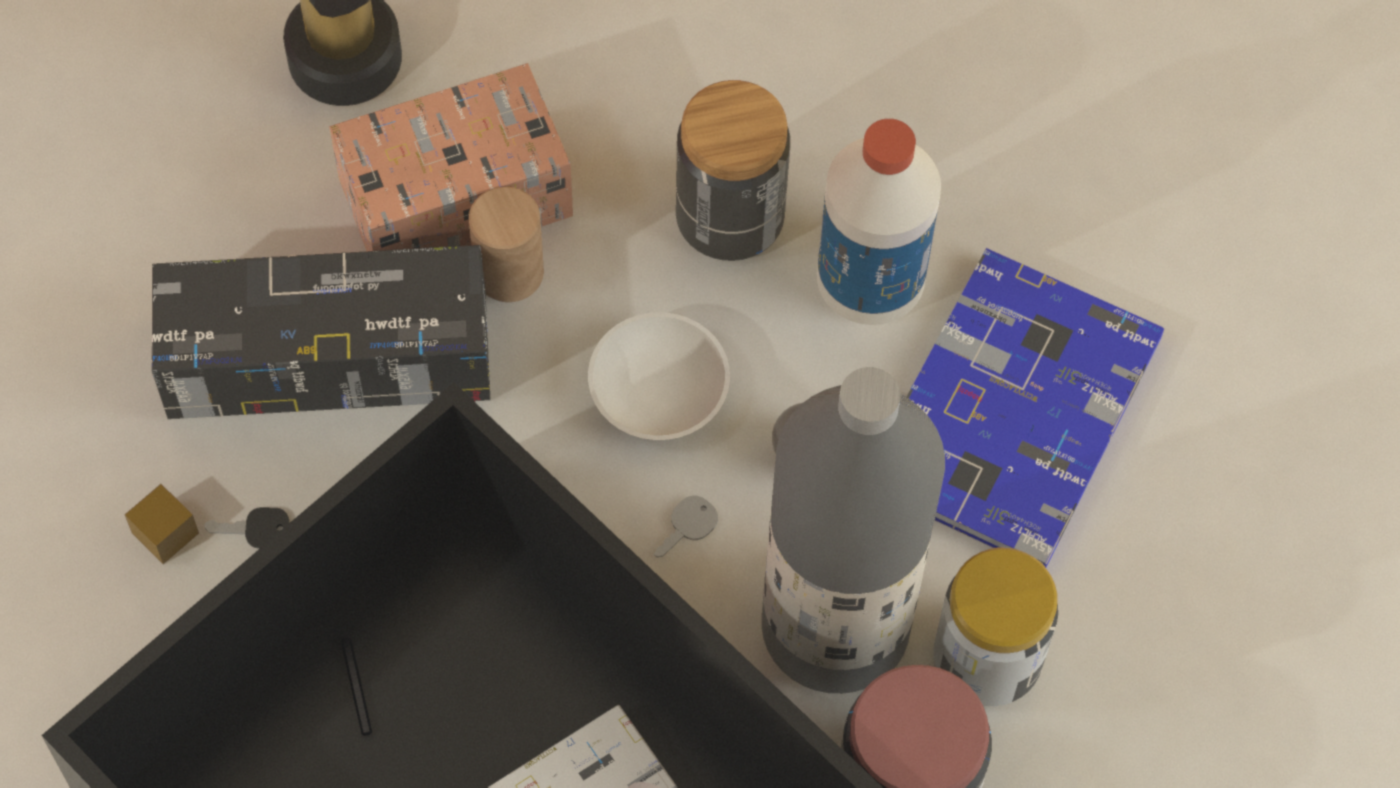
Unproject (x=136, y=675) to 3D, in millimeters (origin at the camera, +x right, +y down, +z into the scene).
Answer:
(-304, 152, 1639)

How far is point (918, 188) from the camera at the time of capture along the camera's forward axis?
69.33 inches

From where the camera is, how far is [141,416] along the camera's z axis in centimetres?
183.8

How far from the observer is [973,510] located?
1804mm

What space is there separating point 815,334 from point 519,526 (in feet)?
0.749

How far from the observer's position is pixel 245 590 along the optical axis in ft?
5.480

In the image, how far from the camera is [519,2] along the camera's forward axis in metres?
1.970

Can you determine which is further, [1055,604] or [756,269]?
[756,269]

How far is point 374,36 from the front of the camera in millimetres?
1916

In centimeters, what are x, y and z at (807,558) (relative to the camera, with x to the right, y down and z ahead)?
(5.7, 8.7, 160.4)

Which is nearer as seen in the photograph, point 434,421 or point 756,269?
point 434,421

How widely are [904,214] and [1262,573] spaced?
0.304 meters

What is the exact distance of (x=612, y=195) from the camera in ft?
6.262

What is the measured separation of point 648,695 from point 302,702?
0.200 meters

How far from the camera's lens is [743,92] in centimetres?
180.9

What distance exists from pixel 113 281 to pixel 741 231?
390 mm

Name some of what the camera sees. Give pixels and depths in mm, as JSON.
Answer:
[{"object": "book", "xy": [1027, 401], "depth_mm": 1836}, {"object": "block", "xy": [162, 523], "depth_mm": 1777}]
